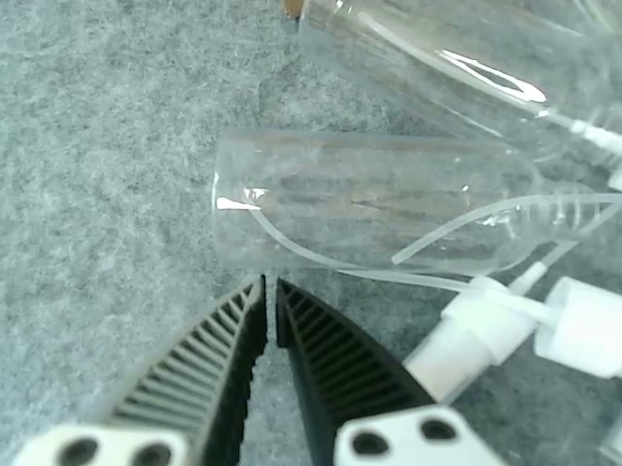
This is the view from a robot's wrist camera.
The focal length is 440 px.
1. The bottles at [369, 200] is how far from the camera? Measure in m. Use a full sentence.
The camera sees the bottles at [369, 200] at a depth of 0.156 m.
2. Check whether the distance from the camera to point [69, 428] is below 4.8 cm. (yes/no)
no
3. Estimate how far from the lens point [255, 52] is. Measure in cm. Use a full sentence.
The depth of point [255, 52] is 17.9 cm.
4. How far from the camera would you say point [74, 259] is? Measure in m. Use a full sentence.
Point [74, 259] has a depth from the camera of 0.175 m.
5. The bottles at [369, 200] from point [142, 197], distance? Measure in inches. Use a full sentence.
The Euclidean distance from the bottles at [369, 200] to point [142, 197] measures 3.6 in.
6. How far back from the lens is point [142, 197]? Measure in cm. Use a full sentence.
Point [142, 197] is at a depth of 17.5 cm.
